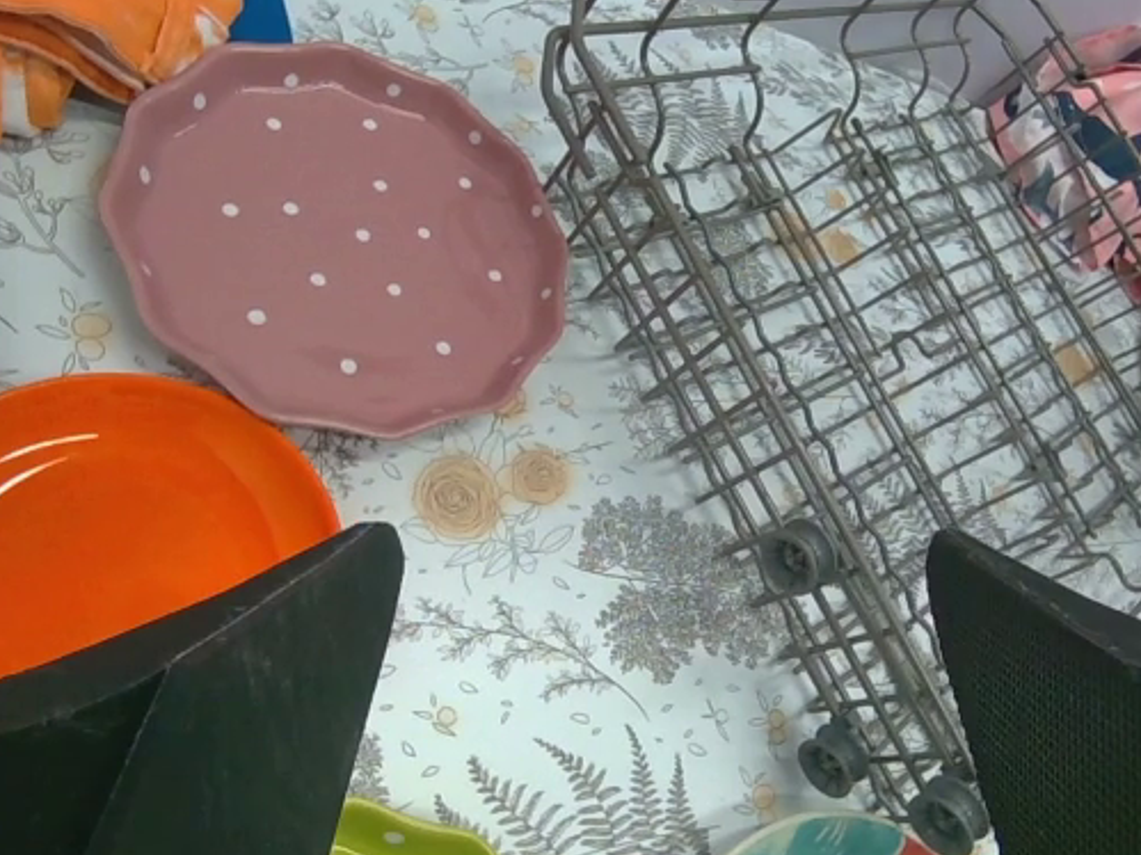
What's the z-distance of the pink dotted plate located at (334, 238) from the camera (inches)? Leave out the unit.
15.6
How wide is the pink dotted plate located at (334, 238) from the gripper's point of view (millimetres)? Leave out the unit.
191
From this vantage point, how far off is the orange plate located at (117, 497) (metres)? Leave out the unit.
0.320
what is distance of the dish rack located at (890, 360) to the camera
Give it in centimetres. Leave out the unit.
57.0
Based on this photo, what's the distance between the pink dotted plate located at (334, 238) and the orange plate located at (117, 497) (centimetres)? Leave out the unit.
14.3
